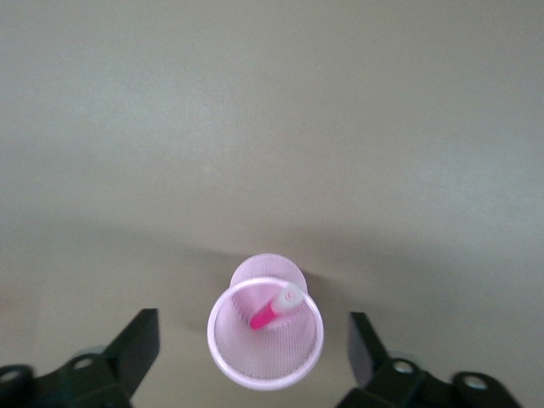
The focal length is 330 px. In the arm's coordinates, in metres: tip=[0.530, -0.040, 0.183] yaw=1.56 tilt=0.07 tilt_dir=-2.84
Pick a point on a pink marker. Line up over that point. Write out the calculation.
Pink marker: pixel (274, 310)
Where the gripper would land: (263, 286)
Error right in the picture ≈ 0.007 m
Error up in the picture ≈ -0.023 m
Picture right, in the arm's axes = (cos(yaw), sin(yaw)) = (cos(1.56), sin(1.56)) = (0.011, 1.000)
Picture up, in the arm's axes = (-sin(yaw), cos(yaw)) = (-1.000, 0.011)
Move = error right · picture right + error up · picture up = 0.007 · (0.011, 1.000) + (-0.023) · (-1.000, 0.011) = (0.023, 0.007) m
Target = tip + move = (0.530, -0.040) + (0.023, 0.007) = (0.553, -0.033) m
Length of the move = √(0.023² + 0.007²) = 0.024 m
Lined up already (within 0.02 m)? 0.024 ≥ 0.02, so no
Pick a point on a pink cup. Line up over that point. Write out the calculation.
Pink cup: pixel (228, 348)
Where the gripper would land: (263, 286)
Error right in the picture ≈ -0.032 m
Error up in the picture ≈ -0.060 m
Picture right, in the arm's axes = (cos(yaw), sin(yaw)) = (cos(1.56), sin(1.56)) = (0.011, 1.000)
Picture up, in the arm's axes = (-sin(yaw), cos(yaw)) = (-1.000, 0.011)
Move = error right · picture right + error up · picture up = -0.032 · (0.011, 1.000) + (-0.060) · (-1.000, 0.011) = (0.060, -0.033) m
Target = tip + move = (0.530, -0.040) + (0.060, -0.033) = (0.590, -0.073) m
Length of the move = √(0.060² + (-0.033)²) = 0.068 m
Lined up already (within 0.02 m)? 0.068 ≥ 0.02, so no
